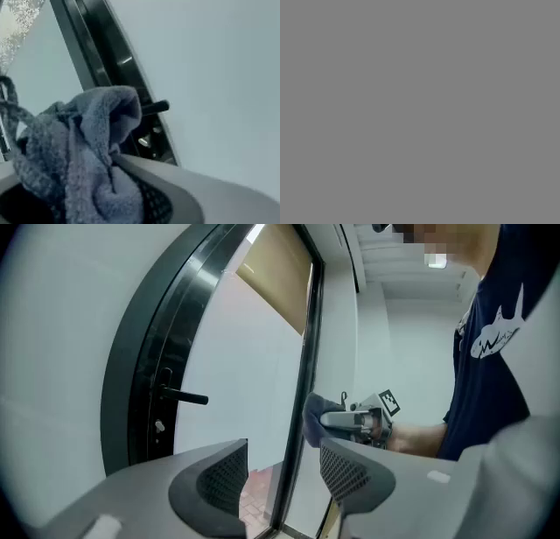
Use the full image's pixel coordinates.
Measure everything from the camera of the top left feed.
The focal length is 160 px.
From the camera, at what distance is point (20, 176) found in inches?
2.48

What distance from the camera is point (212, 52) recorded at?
0.357 m

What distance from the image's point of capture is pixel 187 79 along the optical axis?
40.4 centimetres

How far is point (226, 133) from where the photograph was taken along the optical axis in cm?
39.8

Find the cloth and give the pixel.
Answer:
[84, 166]

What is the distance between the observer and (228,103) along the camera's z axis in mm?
376

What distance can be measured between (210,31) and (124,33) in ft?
0.740

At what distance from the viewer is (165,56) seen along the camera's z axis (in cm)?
40.8

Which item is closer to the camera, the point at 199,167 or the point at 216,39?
the point at 216,39

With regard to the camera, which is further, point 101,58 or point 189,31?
point 101,58

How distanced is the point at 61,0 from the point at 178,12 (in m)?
0.410

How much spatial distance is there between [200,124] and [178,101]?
0.257ft

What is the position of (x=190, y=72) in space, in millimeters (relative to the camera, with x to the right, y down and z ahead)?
(123, -91, 394)

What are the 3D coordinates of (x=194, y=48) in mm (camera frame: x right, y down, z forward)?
(131, -141, 372)

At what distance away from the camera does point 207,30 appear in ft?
1.127

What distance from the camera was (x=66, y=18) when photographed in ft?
1.492

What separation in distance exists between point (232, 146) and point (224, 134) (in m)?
0.036
